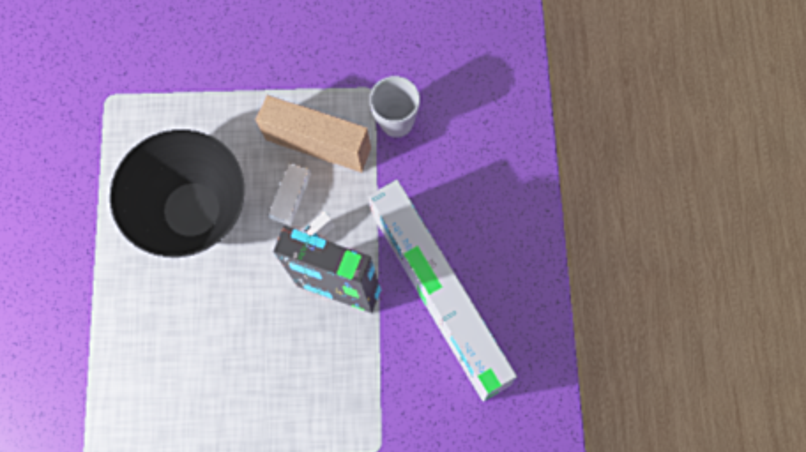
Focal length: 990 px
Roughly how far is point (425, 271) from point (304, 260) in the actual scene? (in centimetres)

15.1

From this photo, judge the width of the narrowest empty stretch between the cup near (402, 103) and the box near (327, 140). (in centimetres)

1.7

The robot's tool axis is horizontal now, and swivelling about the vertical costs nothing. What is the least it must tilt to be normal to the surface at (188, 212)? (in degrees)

90

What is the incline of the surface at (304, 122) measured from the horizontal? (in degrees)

0

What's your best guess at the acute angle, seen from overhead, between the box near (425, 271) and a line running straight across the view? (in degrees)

60

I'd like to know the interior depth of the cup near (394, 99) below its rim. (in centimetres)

6.9

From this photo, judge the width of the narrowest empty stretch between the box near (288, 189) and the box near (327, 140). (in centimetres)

2.2

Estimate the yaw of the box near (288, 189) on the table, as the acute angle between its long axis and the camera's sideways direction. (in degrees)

71

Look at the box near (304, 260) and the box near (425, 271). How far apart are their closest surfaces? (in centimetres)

3.7

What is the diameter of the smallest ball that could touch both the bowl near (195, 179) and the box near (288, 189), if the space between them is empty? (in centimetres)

3.8

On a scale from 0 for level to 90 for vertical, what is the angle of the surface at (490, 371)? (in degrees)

0

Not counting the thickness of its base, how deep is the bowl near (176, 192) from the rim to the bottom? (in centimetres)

7.0

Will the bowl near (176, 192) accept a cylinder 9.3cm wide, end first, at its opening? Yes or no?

Yes

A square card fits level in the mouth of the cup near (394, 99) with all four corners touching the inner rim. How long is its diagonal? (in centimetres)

5.4

